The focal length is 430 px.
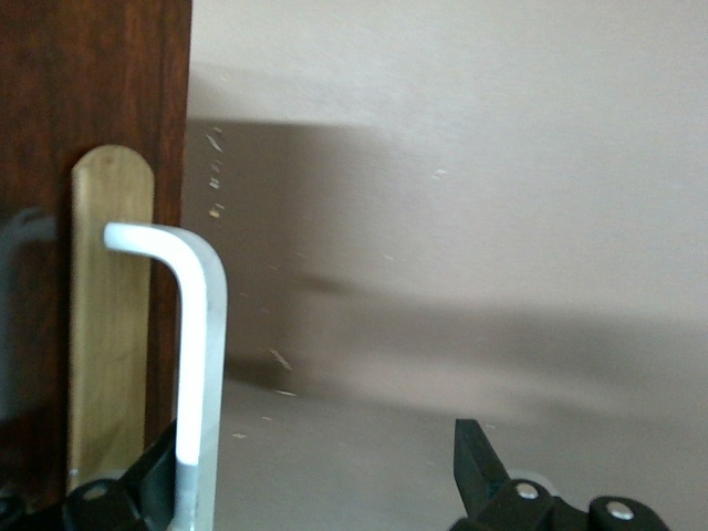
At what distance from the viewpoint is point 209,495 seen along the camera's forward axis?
126 millimetres

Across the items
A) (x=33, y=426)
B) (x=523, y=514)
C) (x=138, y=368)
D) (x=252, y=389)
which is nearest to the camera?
(x=523, y=514)

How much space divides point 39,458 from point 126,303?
0.048 m

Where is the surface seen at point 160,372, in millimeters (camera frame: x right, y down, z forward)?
(-73, 38, 159)

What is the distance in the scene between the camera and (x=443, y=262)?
246 mm

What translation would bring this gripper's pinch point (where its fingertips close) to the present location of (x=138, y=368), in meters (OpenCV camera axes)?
(-0.062, -0.030, -0.023)

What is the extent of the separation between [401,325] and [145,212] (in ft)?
0.527

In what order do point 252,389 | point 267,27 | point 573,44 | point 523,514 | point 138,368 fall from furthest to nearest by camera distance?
point 252,389
point 267,27
point 573,44
point 138,368
point 523,514

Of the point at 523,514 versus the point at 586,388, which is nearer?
the point at 523,514

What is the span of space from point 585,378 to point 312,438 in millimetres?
169

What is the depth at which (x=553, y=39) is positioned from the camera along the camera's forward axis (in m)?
0.221

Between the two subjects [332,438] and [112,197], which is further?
[332,438]

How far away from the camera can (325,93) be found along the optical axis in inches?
9.85

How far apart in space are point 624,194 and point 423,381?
150 mm

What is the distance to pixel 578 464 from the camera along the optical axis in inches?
9.54

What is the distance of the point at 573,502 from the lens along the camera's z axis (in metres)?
0.245

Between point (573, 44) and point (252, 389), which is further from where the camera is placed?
point (252, 389)

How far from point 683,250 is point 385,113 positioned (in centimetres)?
17.3

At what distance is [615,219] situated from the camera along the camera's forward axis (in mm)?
224

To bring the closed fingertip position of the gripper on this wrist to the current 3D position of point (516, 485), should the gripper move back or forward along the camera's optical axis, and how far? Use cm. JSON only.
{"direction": "back", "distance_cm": 5.8}

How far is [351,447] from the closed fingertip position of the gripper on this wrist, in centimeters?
11.9

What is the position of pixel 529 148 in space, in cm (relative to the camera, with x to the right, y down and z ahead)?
(9.3, -6.5, 23.0)

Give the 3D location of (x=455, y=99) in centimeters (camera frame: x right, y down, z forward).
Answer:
(5.4, -9.4, 23.5)

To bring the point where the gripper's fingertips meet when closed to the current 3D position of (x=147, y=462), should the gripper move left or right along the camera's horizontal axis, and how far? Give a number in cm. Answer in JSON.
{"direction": "left", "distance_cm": 4.9}

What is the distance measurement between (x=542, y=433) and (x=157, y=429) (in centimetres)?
20.3

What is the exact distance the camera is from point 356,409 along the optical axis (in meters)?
0.268

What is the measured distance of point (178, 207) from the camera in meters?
0.159
